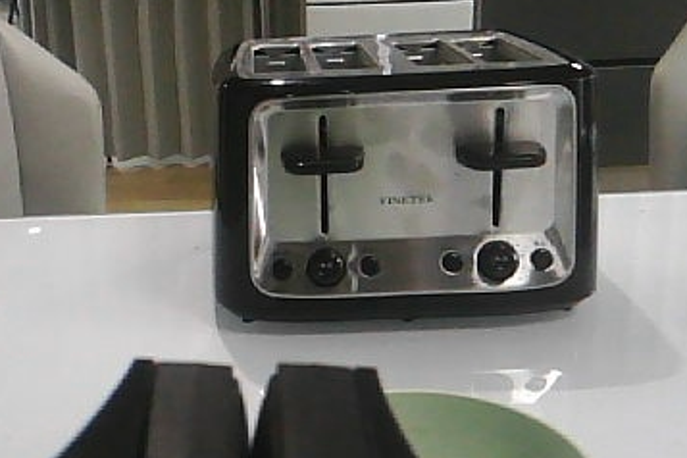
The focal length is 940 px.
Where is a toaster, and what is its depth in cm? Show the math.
Position in the image: (407, 179)
Edges: (216, 181), (593, 170)
Apparent span = sqrt((593 - 216)^2 + (181 - 170)^2) = 377 px
True span: about 24.9 cm
Distance = focal length * true span / apparent span = 940 * 24.9 / 377 = 62.1 cm
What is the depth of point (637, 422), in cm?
52.3
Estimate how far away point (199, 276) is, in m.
0.767
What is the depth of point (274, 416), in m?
0.102
